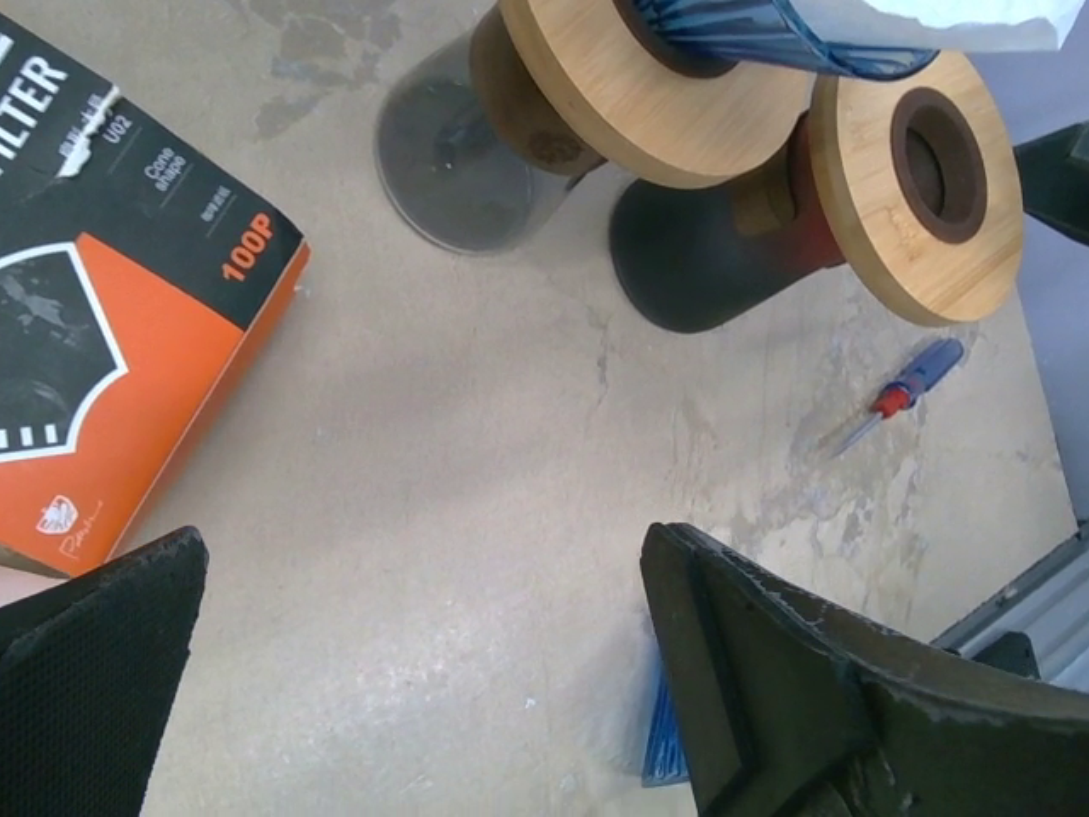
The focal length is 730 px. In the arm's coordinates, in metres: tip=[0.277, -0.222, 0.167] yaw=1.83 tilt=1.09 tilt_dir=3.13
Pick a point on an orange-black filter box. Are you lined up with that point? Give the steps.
Orange-black filter box: at (21, 273)
Spot straight below the gripper: (268, 541)
Offset right in the image: about -0.086 m
Offset up in the image: about 0.073 m
Image right, in the arm's axes = (cos(yaw), sin(yaw)) = (cos(1.83), sin(1.83)) = (-0.256, 0.967)
Image up, in the arm's axes = (-sin(yaw), cos(yaw)) = (-0.967, -0.256)
Move = offset right * image right + offset up * image up = -0.086 * (-0.256, 0.967) + 0.073 * (-0.967, -0.256) = (-0.049, -0.102) m
Goal = tip + move = (0.277, -0.222) + (-0.049, -0.102) = (0.228, -0.324) m
Distance to move = sqrt((-0.049)^2 + (-0.102)^2) = 0.113 m
Lined up (within 0.02 m)? 0.113 >= 0.02, so no
